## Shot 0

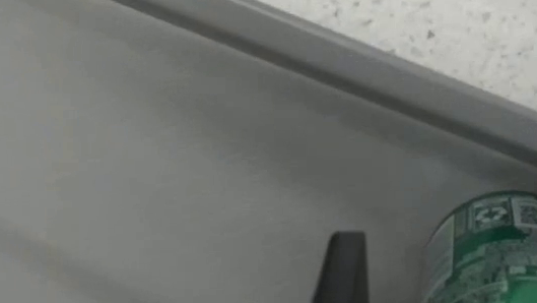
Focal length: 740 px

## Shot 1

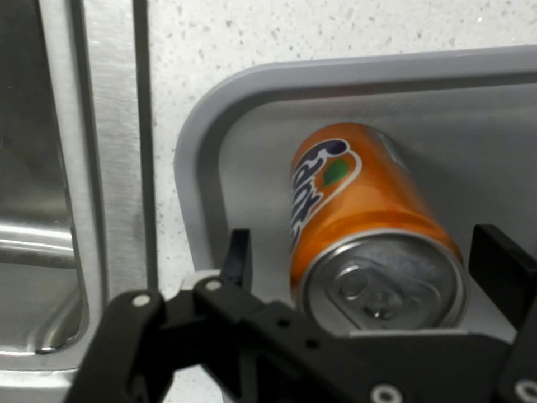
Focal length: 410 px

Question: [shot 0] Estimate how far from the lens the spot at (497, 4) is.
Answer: 8.4 inches

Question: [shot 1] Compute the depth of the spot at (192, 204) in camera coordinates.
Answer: 8.5 inches

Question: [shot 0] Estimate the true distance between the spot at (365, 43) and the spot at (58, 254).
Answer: 5.3 inches

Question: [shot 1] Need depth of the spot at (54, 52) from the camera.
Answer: 7.9 inches

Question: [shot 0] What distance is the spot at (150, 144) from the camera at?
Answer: 10.1 inches

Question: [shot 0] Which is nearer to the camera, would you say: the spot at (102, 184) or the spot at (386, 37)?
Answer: the spot at (386, 37)

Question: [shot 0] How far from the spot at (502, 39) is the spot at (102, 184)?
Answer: 5.5 inches

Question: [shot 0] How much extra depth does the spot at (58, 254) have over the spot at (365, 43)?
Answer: 2.1 inches

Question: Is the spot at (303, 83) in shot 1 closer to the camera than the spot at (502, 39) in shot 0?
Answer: yes

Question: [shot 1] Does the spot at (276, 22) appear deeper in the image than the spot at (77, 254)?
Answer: no

